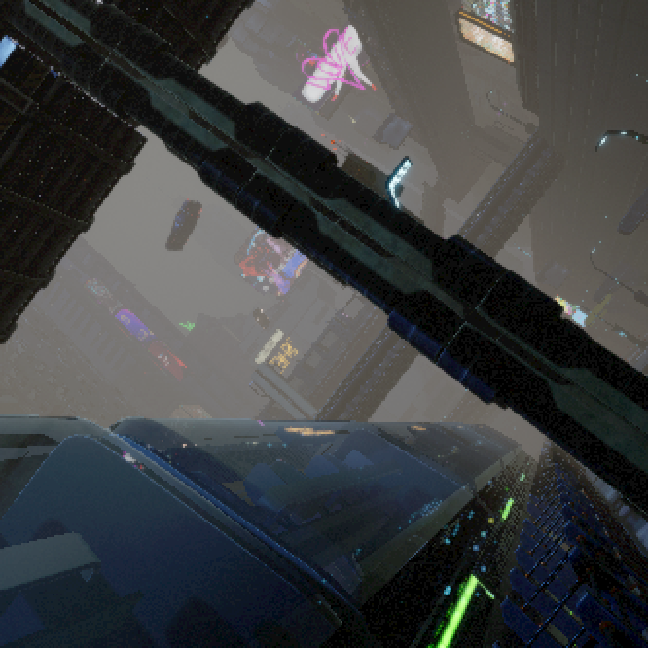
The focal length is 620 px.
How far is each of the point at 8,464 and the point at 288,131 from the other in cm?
8597

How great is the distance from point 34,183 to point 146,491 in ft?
23.2

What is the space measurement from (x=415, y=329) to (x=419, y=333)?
6 cm

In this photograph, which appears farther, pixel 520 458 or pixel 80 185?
pixel 520 458

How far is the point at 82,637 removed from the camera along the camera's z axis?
3.90m

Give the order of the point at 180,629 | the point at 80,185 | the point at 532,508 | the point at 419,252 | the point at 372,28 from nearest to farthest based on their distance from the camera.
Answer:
the point at 180,629
the point at 419,252
the point at 80,185
the point at 532,508
the point at 372,28

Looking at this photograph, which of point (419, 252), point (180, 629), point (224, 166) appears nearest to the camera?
point (180, 629)

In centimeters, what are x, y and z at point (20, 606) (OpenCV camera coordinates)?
(-243, 224, 506)

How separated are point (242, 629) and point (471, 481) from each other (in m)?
11.5

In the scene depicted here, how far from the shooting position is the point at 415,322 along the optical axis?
20.6 ft

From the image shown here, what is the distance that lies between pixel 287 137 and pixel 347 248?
5.10 ft

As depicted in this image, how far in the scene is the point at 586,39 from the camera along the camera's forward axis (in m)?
24.3

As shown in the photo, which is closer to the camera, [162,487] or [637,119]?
[162,487]

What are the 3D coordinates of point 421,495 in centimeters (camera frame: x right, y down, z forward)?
(188, 330, 1227)

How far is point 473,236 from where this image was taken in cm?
3645

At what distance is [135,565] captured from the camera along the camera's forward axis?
15.7 ft

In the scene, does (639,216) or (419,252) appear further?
(639,216)

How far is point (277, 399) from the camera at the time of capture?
2530 inches

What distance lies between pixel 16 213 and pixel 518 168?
31442 millimetres

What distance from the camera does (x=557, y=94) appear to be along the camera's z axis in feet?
98.1

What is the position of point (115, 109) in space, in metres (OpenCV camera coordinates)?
(-2.77, -2.85, 8.10)

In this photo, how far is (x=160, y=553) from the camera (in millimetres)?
4721

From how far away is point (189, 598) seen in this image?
4.59 m
